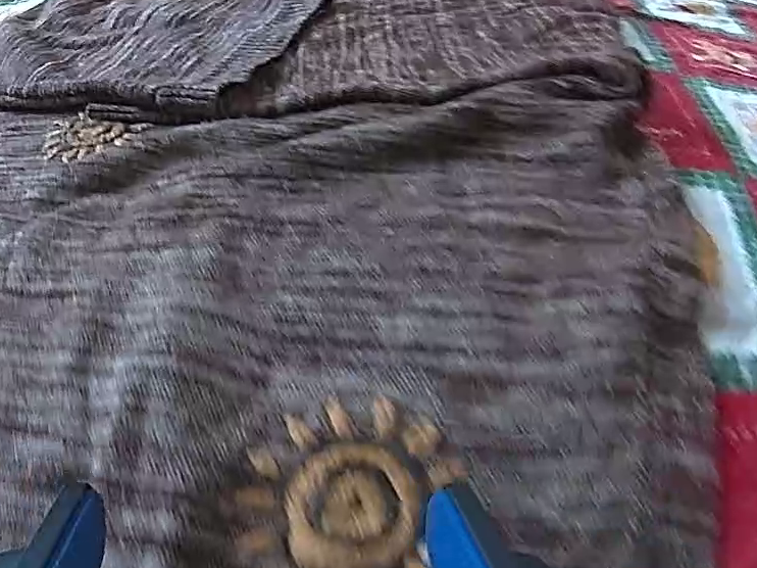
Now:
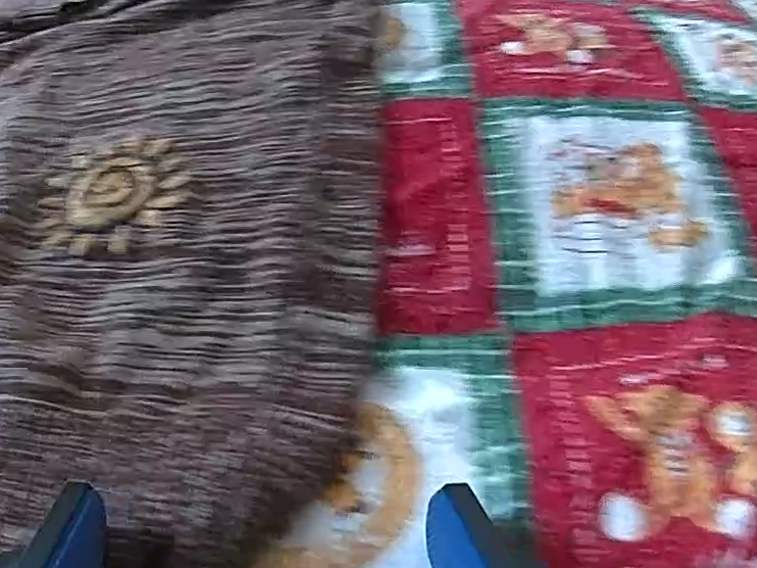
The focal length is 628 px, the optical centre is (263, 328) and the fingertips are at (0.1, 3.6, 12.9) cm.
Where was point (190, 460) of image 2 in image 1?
out of view
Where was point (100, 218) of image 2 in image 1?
[344, 565]
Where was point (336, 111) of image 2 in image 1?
[665, 415]
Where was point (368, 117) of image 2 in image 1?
[702, 430]
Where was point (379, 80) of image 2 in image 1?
[705, 352]
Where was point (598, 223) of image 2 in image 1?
out of view
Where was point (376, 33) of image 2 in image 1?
[698, 265]
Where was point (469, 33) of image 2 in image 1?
out of view
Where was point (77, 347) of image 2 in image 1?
out of view
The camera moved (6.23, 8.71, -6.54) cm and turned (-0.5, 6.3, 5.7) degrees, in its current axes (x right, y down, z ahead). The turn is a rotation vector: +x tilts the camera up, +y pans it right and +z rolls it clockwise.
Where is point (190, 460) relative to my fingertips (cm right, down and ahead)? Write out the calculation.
Match in image 1: out of view, so can't triangulate
Depth ≈ 13.2 cm
Right of the camera = (x − centre x) × depth ÷ focal length = (190 − 263) × 13.2 ÷ 628 = -1.5 cm
Down from the camera = (y − centre y) × depth ÷ focal length = (460 − 328) × 13.2 ÷ 628 = 2.8 cm
Offset = (right, down, depth) − fingertips = (-1.5, 2.8, 13.2) − (0.1, 3.6, 12.9) = (-1.6, -0.8, 0.3) cm
Between the fingers? yes
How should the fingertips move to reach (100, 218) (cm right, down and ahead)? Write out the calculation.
Match in image 1: (344, 565)
Lens distortion: small
With the camera's turn undone = (344, 565) rotated by (0.5, -6.3, -5.7) degrees = (297, 551)
Disparity in y = 551 − 218 = 333 px
Pixels from centre = 551 − 328 = 223 px
Depth = (focal length × move down − pixels from centre × move ahead) ÷ disparity = (628 × 8.71 − 223 × (-6.54)) ÷ 333 = (5469.88 − (-1458.42)) ÷ 333 = 6928.3 ÷ 333 = 20.8 cm
Right of the camera ≈ -5.6 cm
Down from the camera ≈ -3.8 cm
Offset = (right, down, depth) − fingertips = (-5.6, -3.8, 20.8) − (0.1, 3.6, 12.9) = (-5.7, -7.4, 7.9) cm
Between the fingers? no
